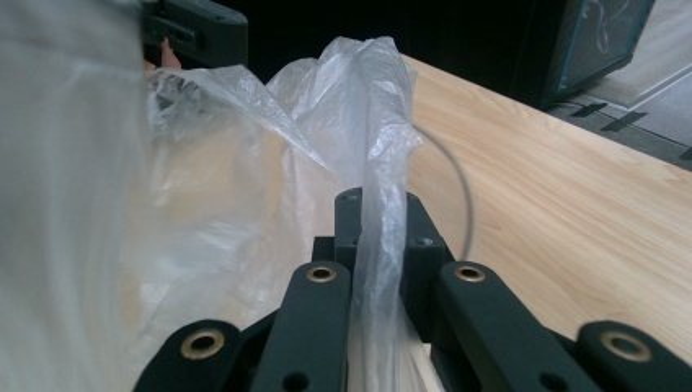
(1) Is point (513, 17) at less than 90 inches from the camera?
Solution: Yes
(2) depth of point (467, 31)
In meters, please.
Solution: 1.356 meters
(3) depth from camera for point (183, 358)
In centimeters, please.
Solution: 5.4 centimeters
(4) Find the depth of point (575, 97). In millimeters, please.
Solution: 1581 millimeters
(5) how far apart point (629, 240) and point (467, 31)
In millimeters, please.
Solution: 1279 millimeters
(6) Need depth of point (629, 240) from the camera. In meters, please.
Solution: 0.289 meters
